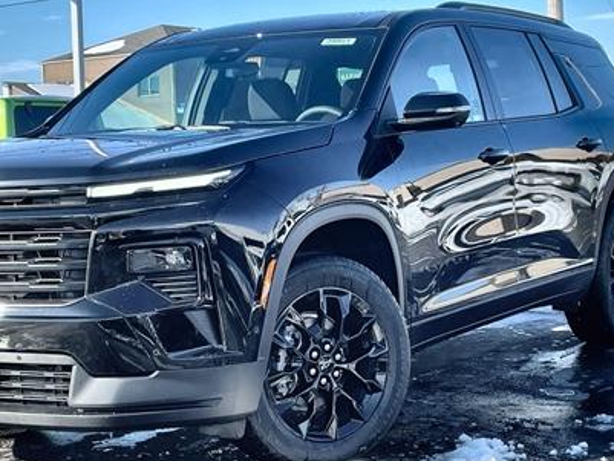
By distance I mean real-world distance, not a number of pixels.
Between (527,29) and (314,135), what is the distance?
2.37 meters

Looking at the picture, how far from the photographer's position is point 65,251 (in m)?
3.76

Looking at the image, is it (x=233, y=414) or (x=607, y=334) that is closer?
(x=233, y=414)

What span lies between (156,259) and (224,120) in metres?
1.49

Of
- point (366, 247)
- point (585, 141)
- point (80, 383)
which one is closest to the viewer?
point (80, 383)

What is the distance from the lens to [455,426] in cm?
504

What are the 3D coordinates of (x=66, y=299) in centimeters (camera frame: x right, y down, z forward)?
(-83, 24, 374)

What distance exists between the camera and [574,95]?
254 inches

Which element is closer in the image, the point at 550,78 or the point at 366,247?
the point at 366,247

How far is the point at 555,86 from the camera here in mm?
6301

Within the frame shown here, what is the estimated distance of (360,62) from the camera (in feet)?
16.4

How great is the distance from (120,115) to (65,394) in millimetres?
2059

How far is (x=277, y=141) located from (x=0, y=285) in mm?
1166

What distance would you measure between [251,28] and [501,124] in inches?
53.3

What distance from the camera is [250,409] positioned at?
3.87 meters

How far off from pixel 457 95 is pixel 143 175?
5.26 ft

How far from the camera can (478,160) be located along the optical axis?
525 cm

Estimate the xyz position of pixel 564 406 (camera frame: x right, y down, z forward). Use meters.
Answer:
(1.25, 0.85, 5.43)

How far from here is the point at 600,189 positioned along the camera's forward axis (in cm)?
642

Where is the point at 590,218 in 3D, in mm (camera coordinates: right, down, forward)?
(1600, -70, 6326)

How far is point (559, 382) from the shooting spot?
6.00 meters

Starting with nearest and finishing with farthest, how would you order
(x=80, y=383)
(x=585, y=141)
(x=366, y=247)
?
(x=80, y=383), (x=366, y=247), (x=585, y=141)

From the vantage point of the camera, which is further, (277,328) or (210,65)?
(210,65)
